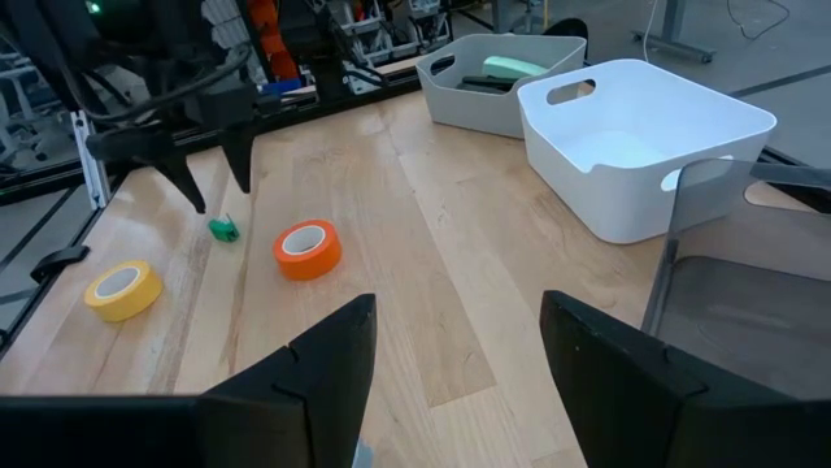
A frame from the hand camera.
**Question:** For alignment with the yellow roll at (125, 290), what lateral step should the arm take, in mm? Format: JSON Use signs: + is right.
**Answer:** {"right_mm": -284}

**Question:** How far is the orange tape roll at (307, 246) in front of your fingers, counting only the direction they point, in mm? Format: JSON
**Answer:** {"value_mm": 281}

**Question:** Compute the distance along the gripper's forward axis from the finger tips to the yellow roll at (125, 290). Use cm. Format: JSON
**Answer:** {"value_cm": 25.0}

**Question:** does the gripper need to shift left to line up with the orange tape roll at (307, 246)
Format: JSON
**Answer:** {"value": true}

